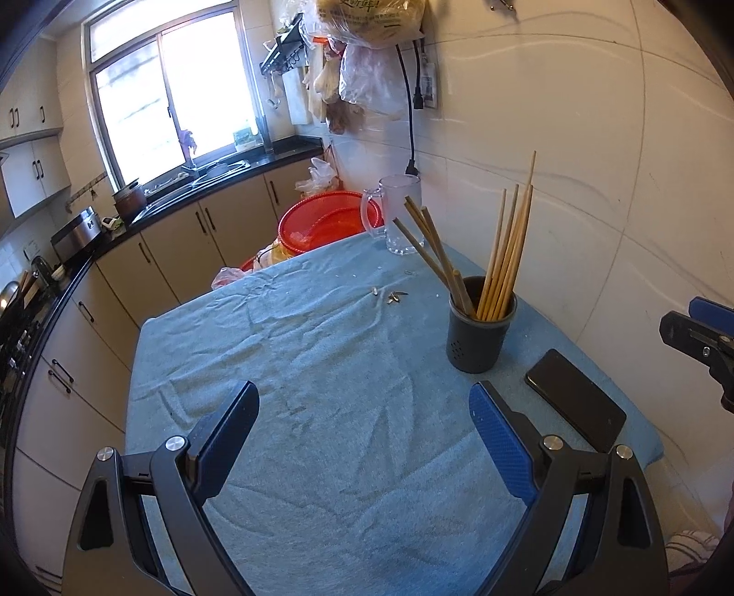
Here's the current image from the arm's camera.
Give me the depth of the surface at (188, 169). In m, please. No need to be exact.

1.32 m

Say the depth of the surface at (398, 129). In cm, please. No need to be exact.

70 cm

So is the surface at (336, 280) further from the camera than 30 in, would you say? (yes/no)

no

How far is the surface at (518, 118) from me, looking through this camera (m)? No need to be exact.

0.37 m

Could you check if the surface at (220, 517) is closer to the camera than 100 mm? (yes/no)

no

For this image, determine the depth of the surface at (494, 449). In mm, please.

88 mm

